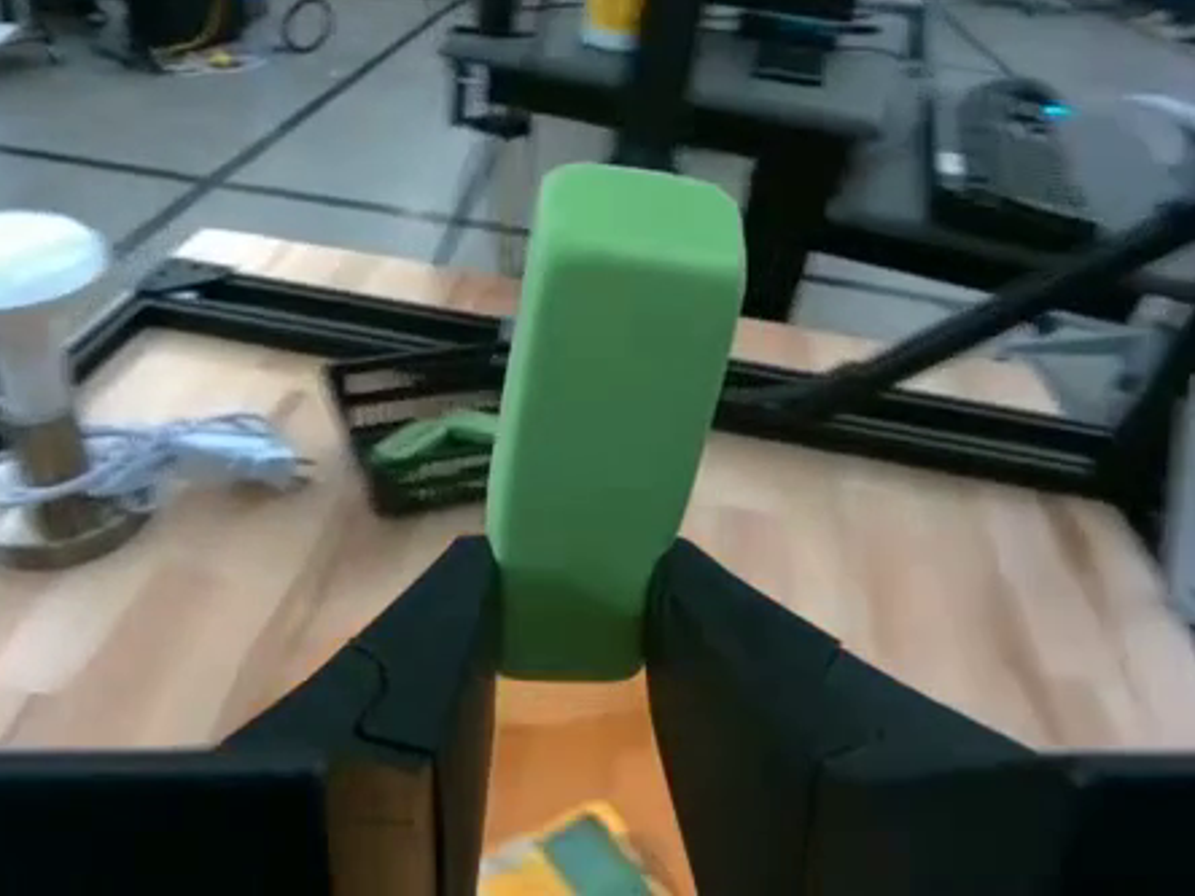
To reach the horizontal middle of the picture, the black basket at 399,388 must slide right.
For the black basket at 399,388 to get to the green eraser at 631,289, it must be dragged across the image to the right.
Along the camera's depth axis, the black basket at 399,388 relative to the green eraser is farther.
